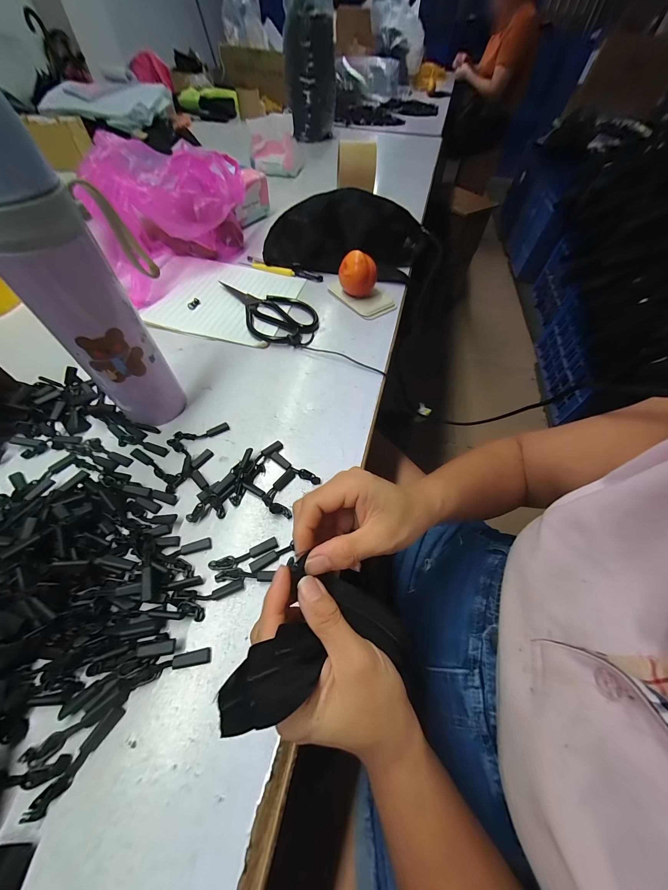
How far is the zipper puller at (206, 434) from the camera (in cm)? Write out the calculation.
Edge pixels: (174, 439), (229, 427)
Real size ≈ 6.1 cm
Size in pixels = √((229 − 174)² + (439 − 427)²) = 56 px
Focal length ≈ 290 px
Depth = focal length × real size / size in pixels = 290 × 6.1 / 56 = 31.6 cm
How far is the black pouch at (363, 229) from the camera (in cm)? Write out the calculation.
Edge pixels: (272, 224), (438, 244)
Real size ≈ 27.8 cm
Size in pixels = √((438 − 272)² + (244 − 224)²) = 167 px
Depth = focal length × real size / size in pixels = 290 × 27.8 / 167 = 48.3 cm
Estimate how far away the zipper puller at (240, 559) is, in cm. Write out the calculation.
Edge pixels: (210, 569), (277, 542)
Real size ≈ 6.2 cm
Size in pixels = √((277 − 210)² + (569 − 542)²) = 72 px
Depth = focal length × real size / size in pixels = 290 × 6.2 / 72 = 25.0 cm
